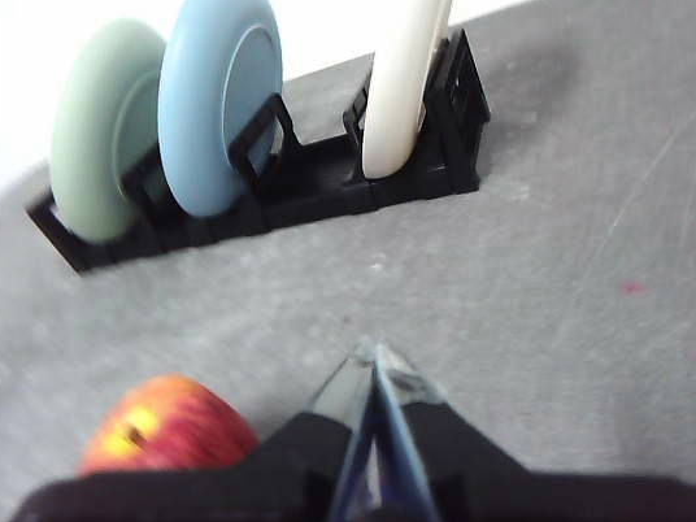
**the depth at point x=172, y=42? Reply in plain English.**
Roughly 14.8 inches.

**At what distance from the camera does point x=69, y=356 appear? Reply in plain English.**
Maybe 18.4 inches.

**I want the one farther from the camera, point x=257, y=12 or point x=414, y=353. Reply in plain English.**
point x=257, y=12

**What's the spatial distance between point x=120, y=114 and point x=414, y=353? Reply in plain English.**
Best guess: 12.8 inches.

